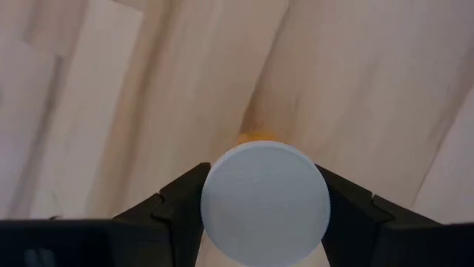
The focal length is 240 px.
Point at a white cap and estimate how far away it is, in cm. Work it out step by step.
Pixel: (265, 208)
Edges: (201, 203), (329, 203)
Size in the image = 329 - 201 = 128 px
Real size ≈ 4.1 cm
Depth = focal length · real size / size in the image = 240 · 4.1 / 128 = 7.7 cm
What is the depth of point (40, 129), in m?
0.17
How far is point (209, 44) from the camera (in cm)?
16.0
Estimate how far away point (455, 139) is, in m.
0.16
